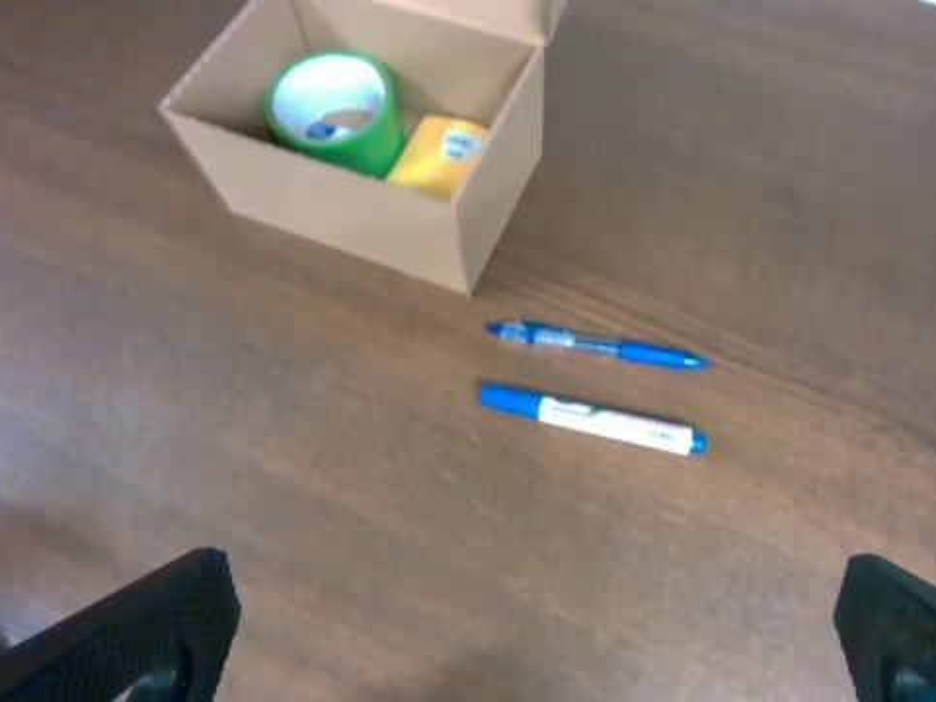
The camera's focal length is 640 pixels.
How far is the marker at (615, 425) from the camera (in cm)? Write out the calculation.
True size ≈ 13.9 cm
Edges: (480, 395), (704, 445)
Apparent size = √((704 - 480)² + (445 - 395)²) = 230 px
Depth = focal length · true size / apparent size = 640 · 13.9 / 230 = 38.7 cm
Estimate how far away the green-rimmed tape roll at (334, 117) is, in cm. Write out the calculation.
True size ≈ 9.4 cm
Edges: (273, 83), (400, 126)
Apparent size = √((400 - 273)² + (126 - 83)²) = 134 px
Depth = focal length · true size / apparent size = 640 · 9.4 / 134 = 44.9 cm
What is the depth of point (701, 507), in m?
0.374
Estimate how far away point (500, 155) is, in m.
0.385
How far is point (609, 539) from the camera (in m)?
0.367
